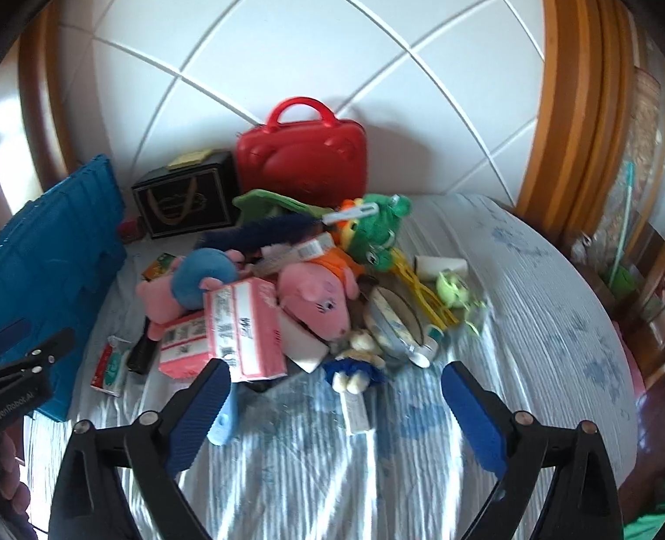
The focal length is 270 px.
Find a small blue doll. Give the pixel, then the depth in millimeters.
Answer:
(354, 373), 315 millimeters

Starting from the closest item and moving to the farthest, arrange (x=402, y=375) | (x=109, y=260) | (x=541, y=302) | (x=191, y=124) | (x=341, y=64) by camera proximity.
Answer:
(x=402, y=375) → (x=541, y=302) → (x=109, y=260) → (x=341, y=64) → (x=191, y=124)

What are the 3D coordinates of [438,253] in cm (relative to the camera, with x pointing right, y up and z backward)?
(23.1, 3.9, -55.2)

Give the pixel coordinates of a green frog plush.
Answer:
[378,231]

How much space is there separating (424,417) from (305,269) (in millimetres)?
257

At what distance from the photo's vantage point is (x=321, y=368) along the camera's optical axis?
1.192ft

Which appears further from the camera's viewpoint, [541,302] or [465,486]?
[541,302]

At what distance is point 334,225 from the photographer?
44.5cm

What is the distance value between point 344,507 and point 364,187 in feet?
2.043

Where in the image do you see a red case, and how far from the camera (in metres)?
(304,153), 0.532 metres

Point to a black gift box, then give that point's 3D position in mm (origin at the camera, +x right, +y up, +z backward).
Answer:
[186, 201], at (-368, 179, -592)

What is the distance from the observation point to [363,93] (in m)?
0.586

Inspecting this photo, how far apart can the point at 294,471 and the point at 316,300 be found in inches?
8.73

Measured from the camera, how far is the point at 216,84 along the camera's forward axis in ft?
1.719

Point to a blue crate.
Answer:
(50,249)

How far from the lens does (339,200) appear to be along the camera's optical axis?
2.022 ft

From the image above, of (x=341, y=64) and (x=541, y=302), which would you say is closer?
(x=541, y=302)

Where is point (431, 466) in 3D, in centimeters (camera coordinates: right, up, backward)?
(12.2, -23.9, -24.8)

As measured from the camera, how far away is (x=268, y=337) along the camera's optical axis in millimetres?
289

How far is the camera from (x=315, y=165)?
55.1cm

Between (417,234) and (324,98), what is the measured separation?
0.421 meters

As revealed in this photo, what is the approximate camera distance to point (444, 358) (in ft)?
1.196
